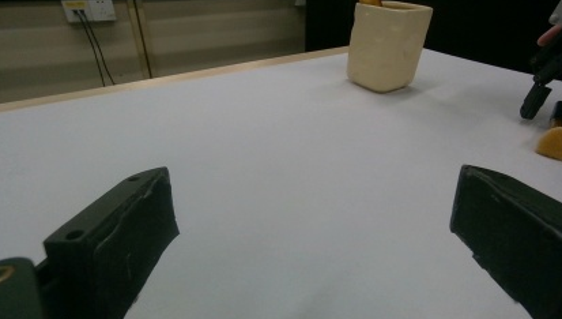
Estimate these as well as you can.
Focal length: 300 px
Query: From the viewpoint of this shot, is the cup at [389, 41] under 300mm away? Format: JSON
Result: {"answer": false}
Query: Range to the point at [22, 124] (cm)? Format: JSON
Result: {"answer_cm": 31}
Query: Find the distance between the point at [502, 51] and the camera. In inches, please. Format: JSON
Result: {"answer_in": 30}
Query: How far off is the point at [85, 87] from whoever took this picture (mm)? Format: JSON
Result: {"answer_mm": 1294}
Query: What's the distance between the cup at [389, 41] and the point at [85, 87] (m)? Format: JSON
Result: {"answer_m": 1.37}
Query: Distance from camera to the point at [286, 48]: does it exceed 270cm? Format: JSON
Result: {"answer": false}
